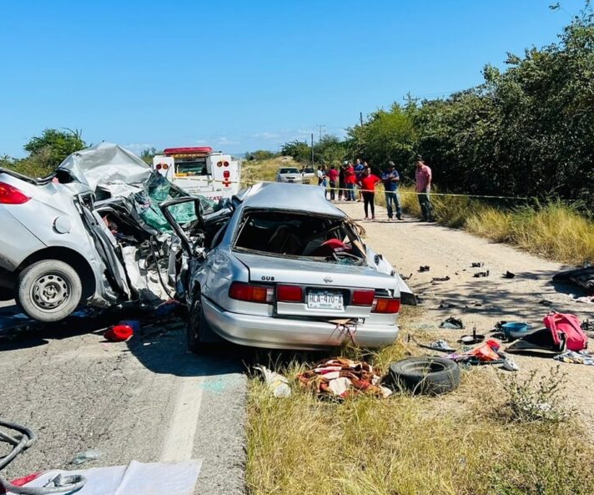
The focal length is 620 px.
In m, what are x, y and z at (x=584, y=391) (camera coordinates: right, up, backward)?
(2.32, -1.16, -5.08)

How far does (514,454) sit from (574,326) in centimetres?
301

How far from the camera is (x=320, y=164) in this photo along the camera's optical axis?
65999mm

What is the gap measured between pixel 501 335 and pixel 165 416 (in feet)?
12.6

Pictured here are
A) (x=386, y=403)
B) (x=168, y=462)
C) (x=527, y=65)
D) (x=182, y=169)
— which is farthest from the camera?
(x=182, y=169)

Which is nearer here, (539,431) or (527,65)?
(539,431)

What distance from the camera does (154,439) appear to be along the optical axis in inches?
165

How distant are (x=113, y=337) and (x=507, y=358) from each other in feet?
13.3

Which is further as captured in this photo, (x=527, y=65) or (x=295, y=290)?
(x=527, y=65)

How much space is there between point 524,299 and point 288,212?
4089mm

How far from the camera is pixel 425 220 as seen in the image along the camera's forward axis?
63.3 feet

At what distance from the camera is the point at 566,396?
4852 millimetres

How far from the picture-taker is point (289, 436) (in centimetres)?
400

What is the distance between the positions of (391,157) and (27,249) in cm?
2986

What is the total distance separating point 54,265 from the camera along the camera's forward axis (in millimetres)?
6130

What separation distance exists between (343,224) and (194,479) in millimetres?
3356

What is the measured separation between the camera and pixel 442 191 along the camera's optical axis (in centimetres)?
2427

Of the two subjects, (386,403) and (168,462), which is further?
(386,403)

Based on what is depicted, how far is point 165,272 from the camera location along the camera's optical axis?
7.30 meters

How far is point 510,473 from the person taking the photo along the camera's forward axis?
11.7 feet

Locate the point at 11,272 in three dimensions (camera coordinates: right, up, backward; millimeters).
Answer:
(-2923, -254, -6286)

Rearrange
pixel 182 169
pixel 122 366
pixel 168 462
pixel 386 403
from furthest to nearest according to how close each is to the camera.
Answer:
pixel 182 169
pixel 122 366
pixel 386 403
pixel 168 462

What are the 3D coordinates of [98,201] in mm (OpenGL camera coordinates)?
(-2301, 532, -7082)
